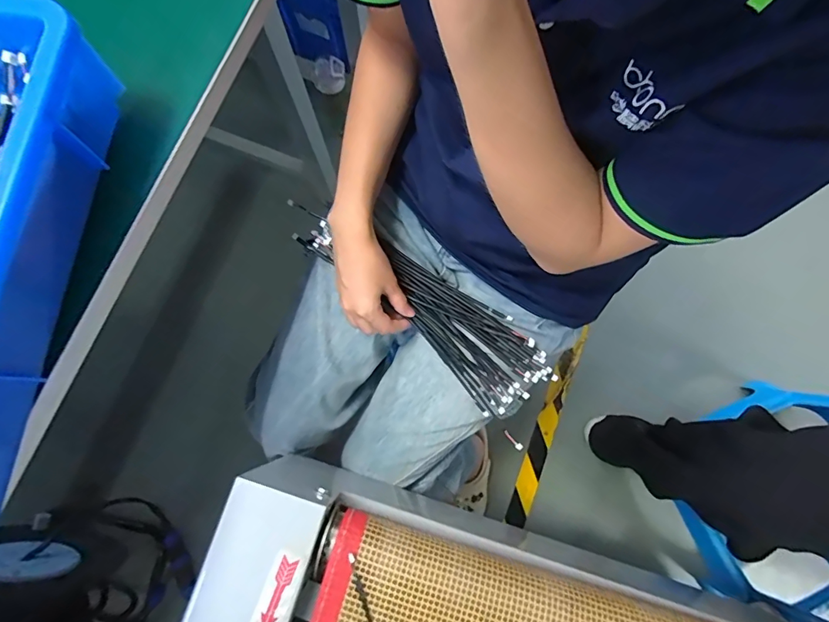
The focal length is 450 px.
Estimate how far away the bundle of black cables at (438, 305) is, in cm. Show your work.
Edges: (288, 200), (517, 411)
Physical size ~ 34.8 cm
Apparent size = sqrt((517 - 288)**2 + (411 - 200)**2) = 311 px
Distance from the camera = focal length * physical size / apparent size = 450 * 34.8 / 311 = 50.4 cm
